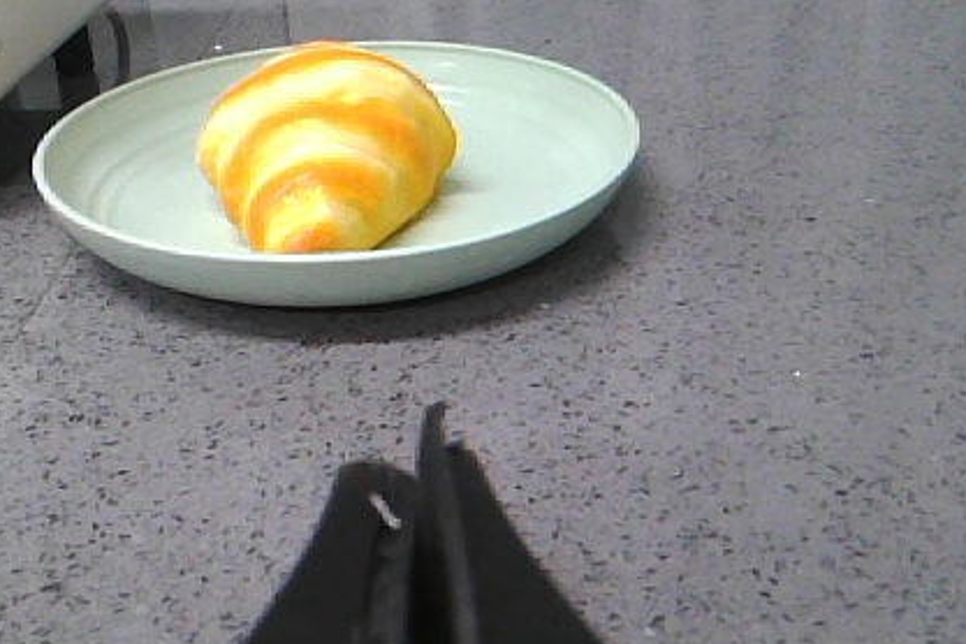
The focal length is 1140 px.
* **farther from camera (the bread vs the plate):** plate
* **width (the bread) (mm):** 77
